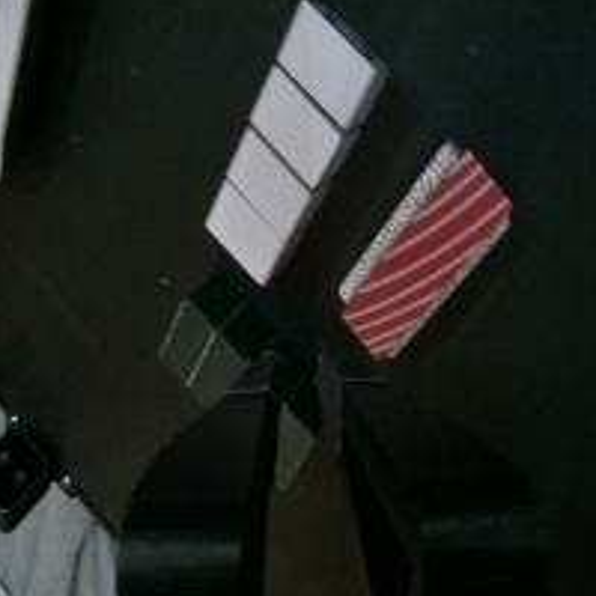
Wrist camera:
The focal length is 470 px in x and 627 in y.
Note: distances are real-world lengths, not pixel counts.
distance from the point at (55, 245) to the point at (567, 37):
32 cm
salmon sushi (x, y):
(427, 248)
